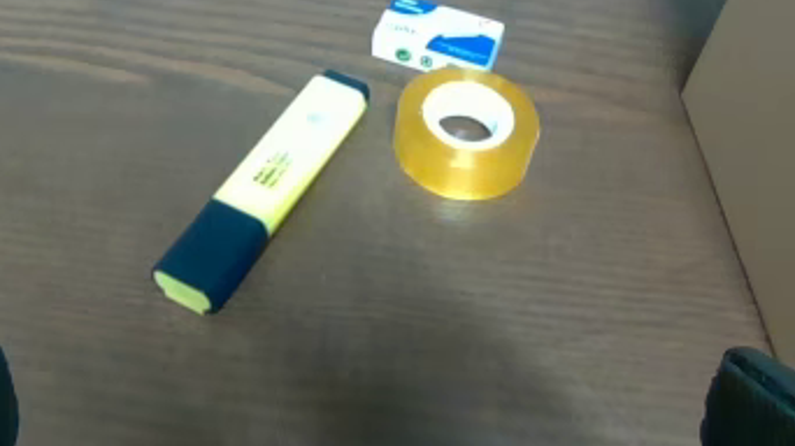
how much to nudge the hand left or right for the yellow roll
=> Right by 3.9 cm.
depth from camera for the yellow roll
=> 28.1 cm.
